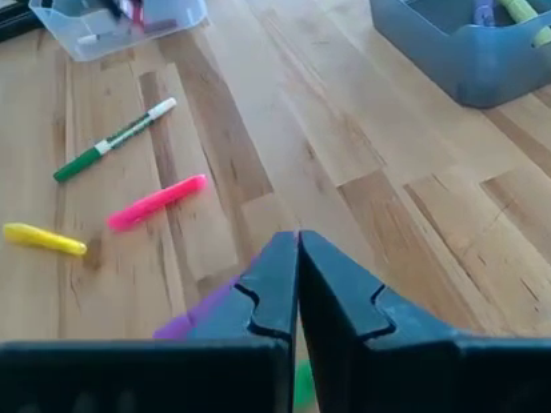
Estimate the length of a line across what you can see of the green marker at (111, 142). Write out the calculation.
True span ~ 13.7 cm
Edges: (55, 179), (176, 100)
Span in pixels = sqrt((176 - 55)**2 + (179 - 100)**2) = 145 px
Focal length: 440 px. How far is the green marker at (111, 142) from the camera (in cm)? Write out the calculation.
Depth = focal length * true span / span in pixels = 440 * 13.7 / 145 = 41.6 cm
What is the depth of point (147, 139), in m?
0.419
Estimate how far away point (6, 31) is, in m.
0.628
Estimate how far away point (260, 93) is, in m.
0.424
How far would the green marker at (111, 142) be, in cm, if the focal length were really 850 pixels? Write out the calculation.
Depth = focal length * true span / span in pixels = 850 * 13.7 / 145 = 80.3 cm
